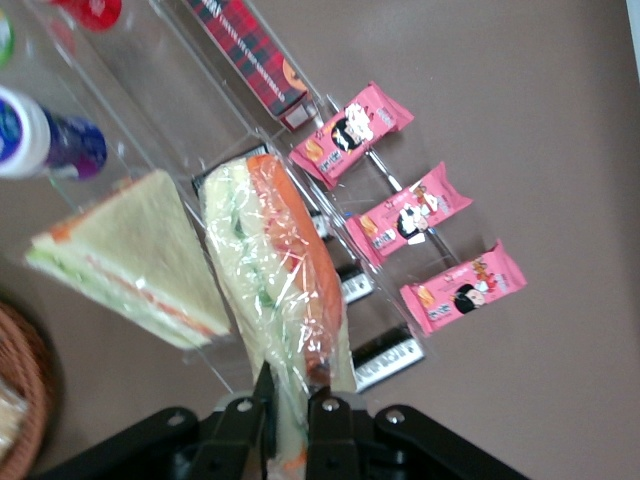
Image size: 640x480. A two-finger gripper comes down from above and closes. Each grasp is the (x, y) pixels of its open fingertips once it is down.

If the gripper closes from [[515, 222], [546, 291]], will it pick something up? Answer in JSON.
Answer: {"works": false, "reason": "misses"}

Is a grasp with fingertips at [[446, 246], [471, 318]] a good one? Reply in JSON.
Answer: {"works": true}

